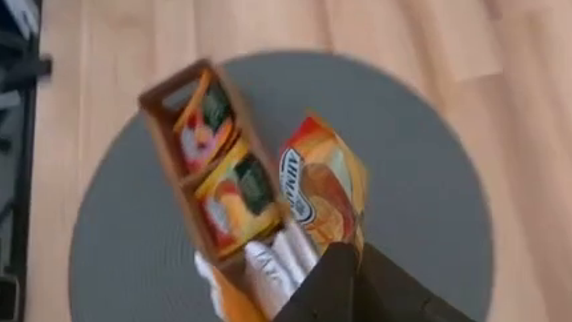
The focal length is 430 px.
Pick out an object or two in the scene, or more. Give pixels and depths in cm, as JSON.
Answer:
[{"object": "orange-and-white tea sachet", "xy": [318, 192], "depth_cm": 12.6}]

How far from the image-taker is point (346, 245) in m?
0.101

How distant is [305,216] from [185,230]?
277 mm

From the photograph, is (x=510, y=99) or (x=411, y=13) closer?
(x=510, y=99)

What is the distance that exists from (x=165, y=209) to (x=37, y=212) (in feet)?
0.480

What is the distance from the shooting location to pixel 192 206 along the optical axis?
34.6cm

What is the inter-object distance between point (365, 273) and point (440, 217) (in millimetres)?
267

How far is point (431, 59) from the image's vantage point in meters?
0.379

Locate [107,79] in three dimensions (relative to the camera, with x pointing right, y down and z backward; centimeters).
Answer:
(-19.0, -8.7, -47.6)

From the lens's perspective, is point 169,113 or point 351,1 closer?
point 169,113

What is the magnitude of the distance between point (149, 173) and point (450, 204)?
0.274 meters

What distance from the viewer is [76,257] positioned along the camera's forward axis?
1.346 ft

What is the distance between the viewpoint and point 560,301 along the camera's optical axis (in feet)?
0.945

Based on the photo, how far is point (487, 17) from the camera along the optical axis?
377 millimetres

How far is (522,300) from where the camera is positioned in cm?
29.5

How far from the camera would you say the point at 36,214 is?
443mm

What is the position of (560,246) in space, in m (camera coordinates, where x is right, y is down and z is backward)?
(0.201, 0.063, -0.300)
